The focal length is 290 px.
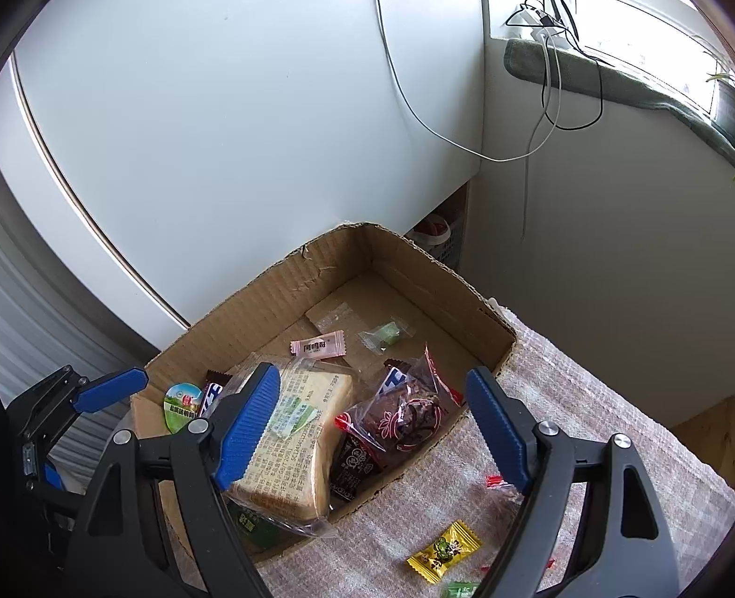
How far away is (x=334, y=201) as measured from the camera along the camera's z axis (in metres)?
0.33

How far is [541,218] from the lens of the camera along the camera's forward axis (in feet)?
1.68

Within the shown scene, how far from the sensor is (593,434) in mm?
157

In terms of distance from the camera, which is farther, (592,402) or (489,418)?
(592,402)

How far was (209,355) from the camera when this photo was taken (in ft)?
0.71

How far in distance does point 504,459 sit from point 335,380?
0.407 feet

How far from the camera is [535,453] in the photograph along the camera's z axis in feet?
0.20

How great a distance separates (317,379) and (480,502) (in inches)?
5.66

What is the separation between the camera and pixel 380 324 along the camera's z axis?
0.24 m

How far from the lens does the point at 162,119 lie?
14.6 centimetres

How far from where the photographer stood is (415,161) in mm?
398

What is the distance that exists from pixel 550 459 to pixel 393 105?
379 mm

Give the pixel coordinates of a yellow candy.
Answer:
(442, 551)

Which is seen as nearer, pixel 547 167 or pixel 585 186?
pixel 585 186

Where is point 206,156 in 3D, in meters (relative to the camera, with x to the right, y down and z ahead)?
(-0.136, -0.118, 0.194)

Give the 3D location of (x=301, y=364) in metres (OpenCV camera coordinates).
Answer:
(-0.045, 0.044, 0.188)

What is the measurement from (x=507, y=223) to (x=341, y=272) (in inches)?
19.80

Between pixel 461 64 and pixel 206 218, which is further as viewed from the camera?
pixel 461 64
